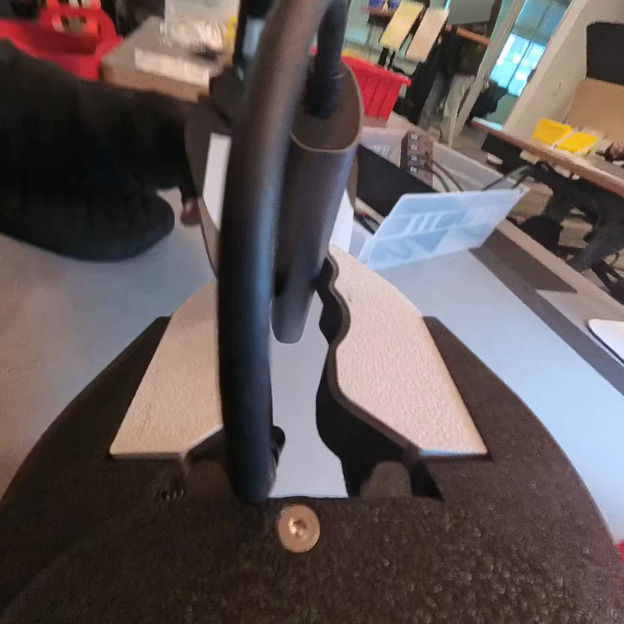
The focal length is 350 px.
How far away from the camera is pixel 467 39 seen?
2.852m

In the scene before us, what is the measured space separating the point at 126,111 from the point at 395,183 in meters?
0.338

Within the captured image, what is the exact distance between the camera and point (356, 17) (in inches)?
176.44

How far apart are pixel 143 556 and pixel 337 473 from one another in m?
0.187

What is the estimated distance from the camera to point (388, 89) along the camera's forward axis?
0.847 metres

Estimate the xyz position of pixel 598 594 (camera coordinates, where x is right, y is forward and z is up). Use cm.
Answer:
(3.8, 5.2, -3.7)

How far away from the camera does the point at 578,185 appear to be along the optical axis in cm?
163.7

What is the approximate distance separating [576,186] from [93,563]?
2119mm

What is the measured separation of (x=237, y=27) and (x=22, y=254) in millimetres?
243

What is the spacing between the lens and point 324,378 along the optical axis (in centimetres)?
8.1

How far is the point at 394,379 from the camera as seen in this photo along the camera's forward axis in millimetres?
79

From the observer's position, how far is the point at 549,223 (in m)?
2.029

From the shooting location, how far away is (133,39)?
83.3 cm

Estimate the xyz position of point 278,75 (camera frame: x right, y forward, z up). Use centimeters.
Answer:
(-0.4, 4.4, 3.1)

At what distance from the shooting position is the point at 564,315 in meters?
0.454

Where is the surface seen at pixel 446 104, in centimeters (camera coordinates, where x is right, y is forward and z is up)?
(138.5, 351.4, 215.9)

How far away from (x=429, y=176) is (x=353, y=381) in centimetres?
53.4

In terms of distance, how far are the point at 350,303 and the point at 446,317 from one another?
307 millimetres
